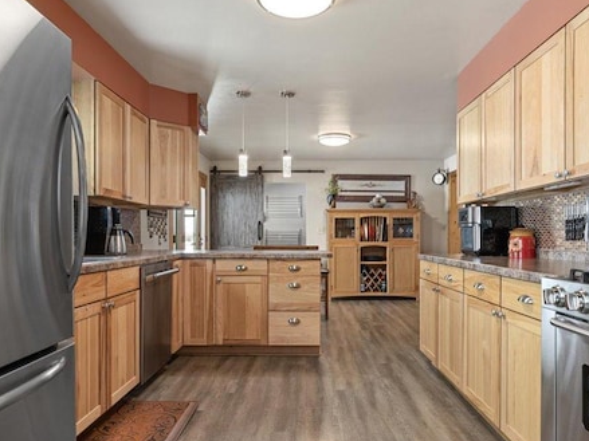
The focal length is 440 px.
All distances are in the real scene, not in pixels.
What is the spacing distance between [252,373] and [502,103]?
2.53m

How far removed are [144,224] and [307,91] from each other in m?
2.04

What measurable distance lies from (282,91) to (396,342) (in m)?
2.60

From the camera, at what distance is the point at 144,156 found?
3809 millimetres

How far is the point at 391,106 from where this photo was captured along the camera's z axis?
4.62 metres

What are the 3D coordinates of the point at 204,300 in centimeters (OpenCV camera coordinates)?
(-74, 67, 369)

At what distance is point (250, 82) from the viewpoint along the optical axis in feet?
12.8

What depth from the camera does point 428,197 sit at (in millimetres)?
7722

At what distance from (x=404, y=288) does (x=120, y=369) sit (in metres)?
5.13

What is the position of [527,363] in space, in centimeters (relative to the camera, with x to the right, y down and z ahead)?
(99, 61, 183)

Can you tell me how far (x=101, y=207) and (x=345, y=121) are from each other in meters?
3.01

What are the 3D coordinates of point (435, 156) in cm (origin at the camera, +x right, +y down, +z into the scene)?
(239, -109, 744)

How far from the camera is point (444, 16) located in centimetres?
268

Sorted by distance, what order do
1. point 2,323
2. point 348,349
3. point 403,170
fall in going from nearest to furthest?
1. point 2,323
2. point 348,349
3. point 403,170

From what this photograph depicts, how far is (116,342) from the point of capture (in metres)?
2.54

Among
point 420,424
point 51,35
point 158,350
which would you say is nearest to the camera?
point 51,35

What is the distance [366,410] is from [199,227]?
5.12 m

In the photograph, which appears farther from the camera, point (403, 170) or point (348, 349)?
point (403, 170)

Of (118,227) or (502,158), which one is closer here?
(502,158)

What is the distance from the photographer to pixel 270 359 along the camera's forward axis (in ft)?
11.9

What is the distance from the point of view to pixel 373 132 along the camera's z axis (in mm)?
5750

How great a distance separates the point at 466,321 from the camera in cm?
254

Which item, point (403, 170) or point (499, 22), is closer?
point (499, 22)
